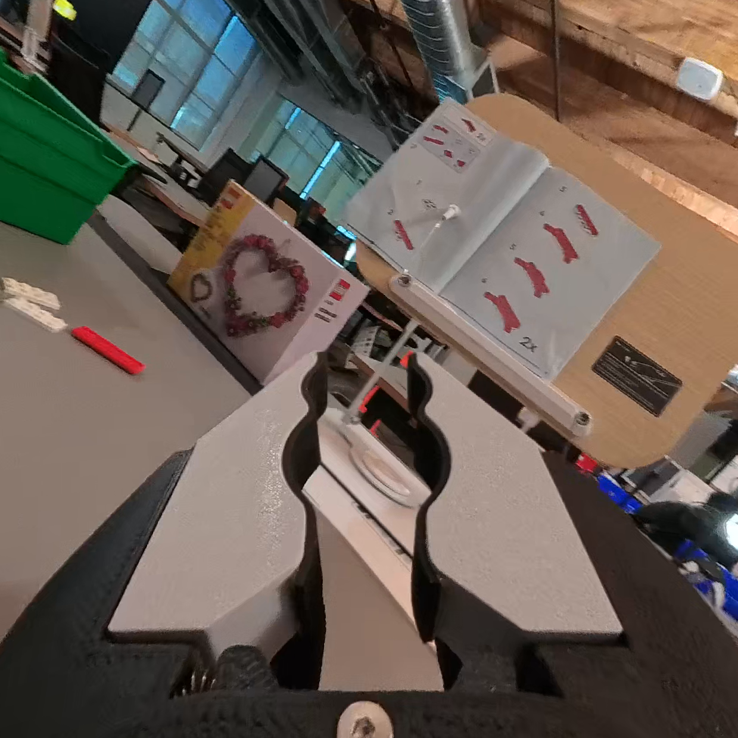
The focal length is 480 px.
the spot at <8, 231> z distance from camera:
40.6 centimeters
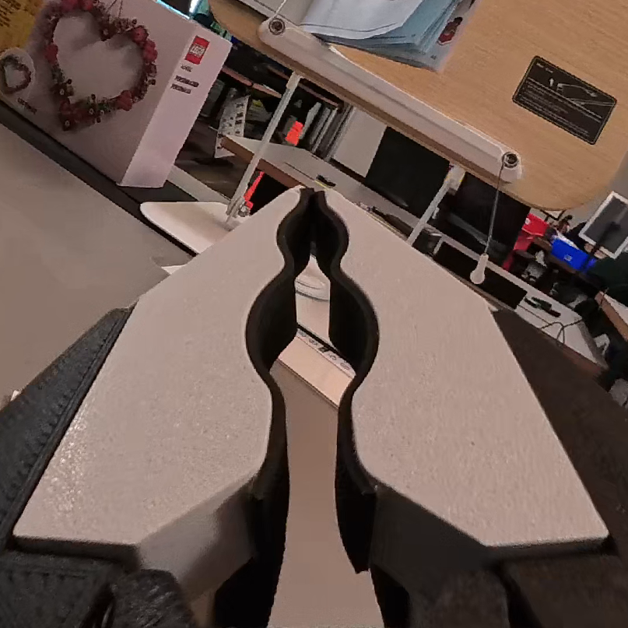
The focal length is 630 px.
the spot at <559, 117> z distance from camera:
44.8 centimeters
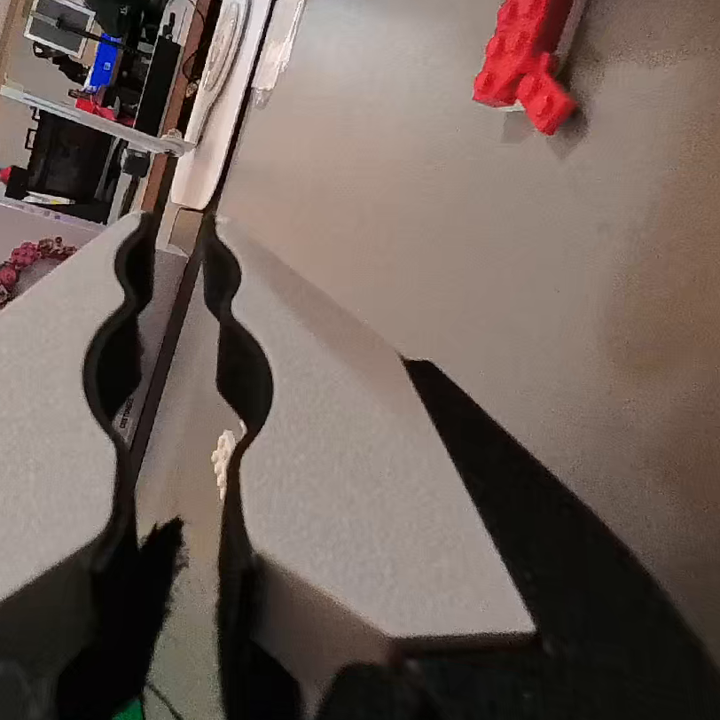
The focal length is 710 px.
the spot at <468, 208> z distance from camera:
18.9 centimeters
